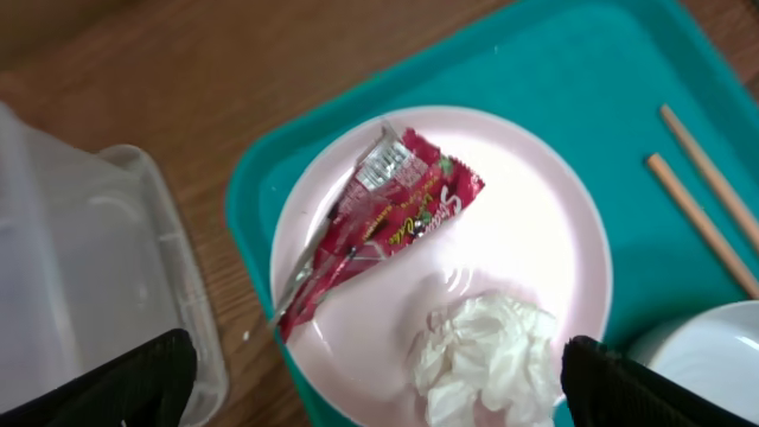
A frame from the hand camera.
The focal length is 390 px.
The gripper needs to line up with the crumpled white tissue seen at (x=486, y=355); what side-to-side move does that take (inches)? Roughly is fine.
Right: 2 inches.
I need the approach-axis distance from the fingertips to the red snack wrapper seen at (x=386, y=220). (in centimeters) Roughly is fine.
11 centimeters.
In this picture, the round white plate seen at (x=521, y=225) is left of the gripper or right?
Right.
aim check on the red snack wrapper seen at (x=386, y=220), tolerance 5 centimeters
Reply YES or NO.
YES.
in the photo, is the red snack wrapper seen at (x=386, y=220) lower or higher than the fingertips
Higher.
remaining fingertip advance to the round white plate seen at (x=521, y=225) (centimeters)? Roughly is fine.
13 centimeters.
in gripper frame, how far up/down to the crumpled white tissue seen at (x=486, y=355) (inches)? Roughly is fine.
Down: 3 inches.
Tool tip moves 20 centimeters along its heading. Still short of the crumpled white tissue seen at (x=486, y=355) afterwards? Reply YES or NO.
NO.
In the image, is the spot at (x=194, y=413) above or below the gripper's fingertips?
Below.
